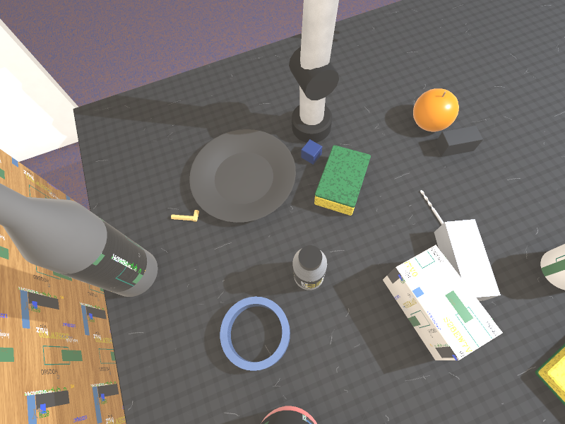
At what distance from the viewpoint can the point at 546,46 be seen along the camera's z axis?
0.670 meters

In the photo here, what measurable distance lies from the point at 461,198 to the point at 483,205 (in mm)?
35

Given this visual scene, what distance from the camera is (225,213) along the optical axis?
544 millimetres

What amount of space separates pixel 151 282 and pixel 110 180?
21.5 centimetres

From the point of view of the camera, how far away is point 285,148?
1.916ft

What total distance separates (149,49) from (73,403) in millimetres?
2012

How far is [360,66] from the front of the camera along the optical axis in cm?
67.7

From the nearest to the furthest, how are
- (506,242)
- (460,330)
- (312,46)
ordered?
(460,330) < (312,46) < (506,242)

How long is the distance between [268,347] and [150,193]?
0.326 meters

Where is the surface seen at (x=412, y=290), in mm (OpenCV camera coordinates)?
(163, 98, 420)

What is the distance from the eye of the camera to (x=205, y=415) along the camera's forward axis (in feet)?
1.451

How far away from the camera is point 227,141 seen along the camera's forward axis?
1.976 ft

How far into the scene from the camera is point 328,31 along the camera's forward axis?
1.380ft

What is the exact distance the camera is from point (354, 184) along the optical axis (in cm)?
52.7

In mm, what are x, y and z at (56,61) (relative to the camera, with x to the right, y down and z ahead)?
(-1393, -923, 2049)

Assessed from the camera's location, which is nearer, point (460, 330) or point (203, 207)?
point (460, 330)

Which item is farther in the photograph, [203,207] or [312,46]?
[203,207]

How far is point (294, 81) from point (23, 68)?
1328 mm

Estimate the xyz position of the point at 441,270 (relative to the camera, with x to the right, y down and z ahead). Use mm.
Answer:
(204, 75, 428)

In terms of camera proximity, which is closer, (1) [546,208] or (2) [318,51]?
(2) [318,51]

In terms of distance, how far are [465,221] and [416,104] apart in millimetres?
224

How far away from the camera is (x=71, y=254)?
34.5 cm

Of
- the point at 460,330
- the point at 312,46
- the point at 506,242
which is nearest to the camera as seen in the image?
the point at 460,330
